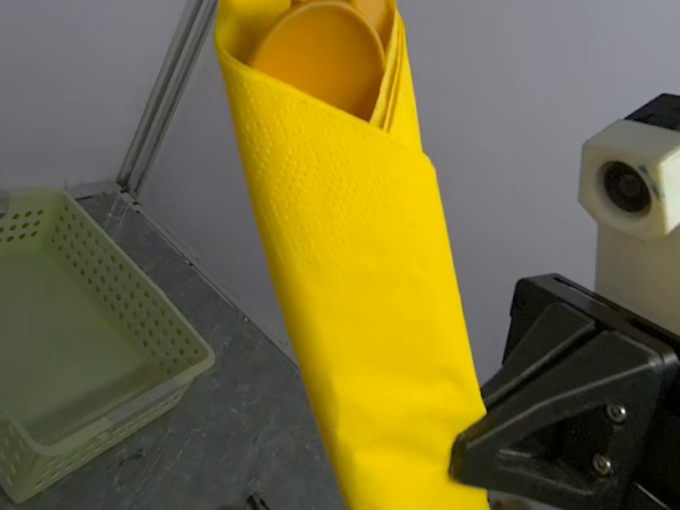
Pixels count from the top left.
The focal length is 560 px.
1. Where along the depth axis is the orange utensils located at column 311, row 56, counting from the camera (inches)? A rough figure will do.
roughly 5in
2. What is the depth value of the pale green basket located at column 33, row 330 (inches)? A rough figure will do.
roughly 25in
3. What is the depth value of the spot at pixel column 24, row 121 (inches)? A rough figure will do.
roughly 28in
